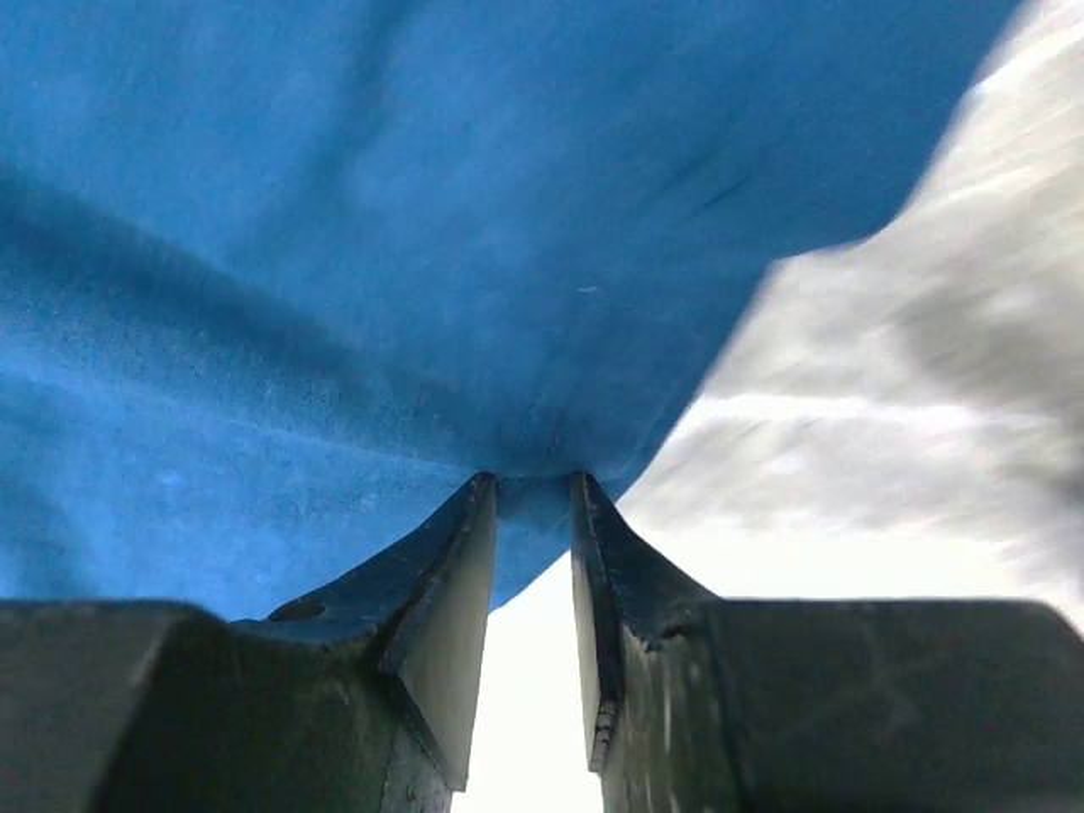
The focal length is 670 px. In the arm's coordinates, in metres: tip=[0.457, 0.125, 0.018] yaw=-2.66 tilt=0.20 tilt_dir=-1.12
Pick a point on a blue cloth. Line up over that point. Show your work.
Blue cloth: pixel (344, 254)
Going straight down, the gripper lands at: (531, 479)
Offset right in the image ≈ -0.032 m
Offset up in the image ≈ 0.056 m
Image right, in the arm's axes = (cos(yaw), sin(yaw)) = (cos(-2.66), sin(-2.66)) = (-0.886, -0.463)
Image up, in the arm's axes = (-sin(yaw), cos(yaw)) = (0.463, -0.886)
Move = offset right · image right + offset up · image up = -0.032 · (-0.886, -0.463) + 0.056 · (0.463, -0.886) = (0.054, -0.035) m
Target = tip + move = (0.457, 0.125) + (0.054, -0.035) = (0.511, 0.090) m
Distance to move = √(0.054² + (-0.035)²) = 0.064 m
Lined up already (within 0.02 m)? 0.064 ≥ 0.02, so no
